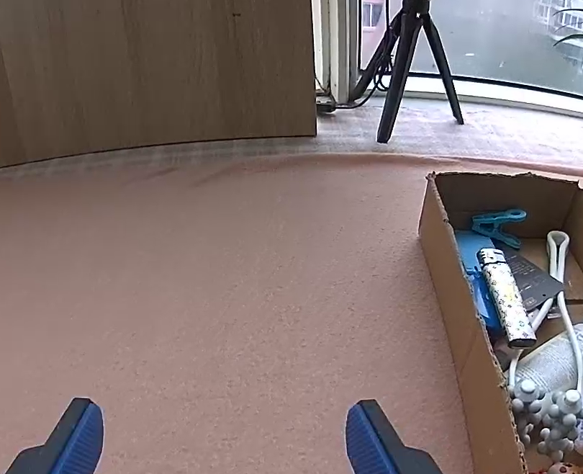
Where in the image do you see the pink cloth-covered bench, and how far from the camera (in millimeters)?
[191, 295], 337 millimeters

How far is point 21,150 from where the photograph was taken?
0.510 metres

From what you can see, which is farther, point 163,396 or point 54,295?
point 54,295

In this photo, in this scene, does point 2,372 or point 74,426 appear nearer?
point 74,426

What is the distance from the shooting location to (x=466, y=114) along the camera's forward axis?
60.1cm

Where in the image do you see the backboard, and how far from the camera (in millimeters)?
[104, 1], 428 millimeters

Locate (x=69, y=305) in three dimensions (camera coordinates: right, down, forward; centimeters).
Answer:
(-18.0, 5.4, 32.8)

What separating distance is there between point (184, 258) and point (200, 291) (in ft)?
0.141

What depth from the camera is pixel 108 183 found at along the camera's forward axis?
1.521 ft

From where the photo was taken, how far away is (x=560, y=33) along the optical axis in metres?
0.585

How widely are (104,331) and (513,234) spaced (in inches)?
14.41

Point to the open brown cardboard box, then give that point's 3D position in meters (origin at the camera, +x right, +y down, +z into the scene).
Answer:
(457, 295), at (0.112, 0.036, 0.282)

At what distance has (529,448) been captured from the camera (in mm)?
210

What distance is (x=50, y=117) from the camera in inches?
19.35

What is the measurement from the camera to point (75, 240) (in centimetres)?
39.0

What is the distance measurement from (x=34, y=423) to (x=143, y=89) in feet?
1.274

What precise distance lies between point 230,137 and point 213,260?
0.697 feet

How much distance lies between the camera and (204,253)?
14.67 inches

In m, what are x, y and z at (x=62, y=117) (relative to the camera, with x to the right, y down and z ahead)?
(-0.281, -0.160, 0.494)
